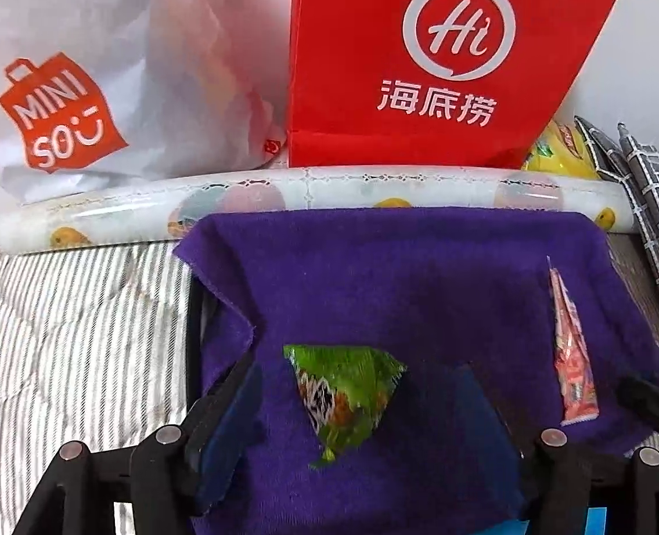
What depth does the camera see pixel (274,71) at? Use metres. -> 0.31
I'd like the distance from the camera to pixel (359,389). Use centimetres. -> 15
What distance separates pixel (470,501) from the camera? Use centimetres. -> 16
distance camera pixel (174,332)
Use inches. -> 9
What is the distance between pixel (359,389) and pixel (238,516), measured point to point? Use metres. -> 0.09
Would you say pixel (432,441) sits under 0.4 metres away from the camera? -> Yes.
